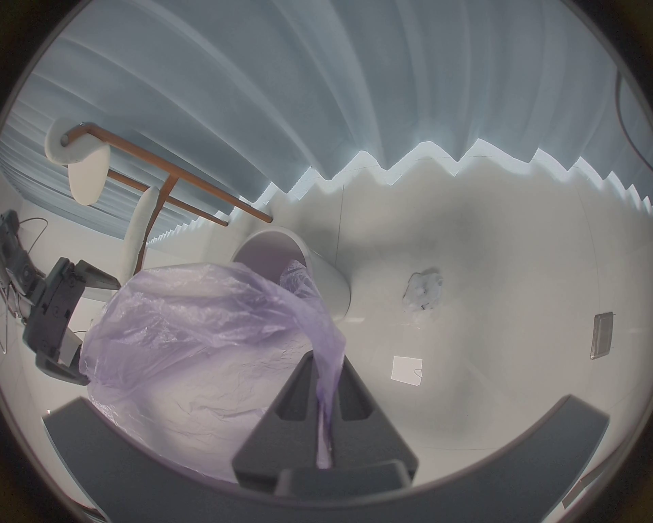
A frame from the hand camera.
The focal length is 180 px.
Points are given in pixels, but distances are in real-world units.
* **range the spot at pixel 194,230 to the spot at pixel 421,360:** 145.3 cm
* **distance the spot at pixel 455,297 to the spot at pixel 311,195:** 55.9 cm
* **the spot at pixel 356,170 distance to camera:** 57.1 cm
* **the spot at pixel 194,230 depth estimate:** 108.8 cm
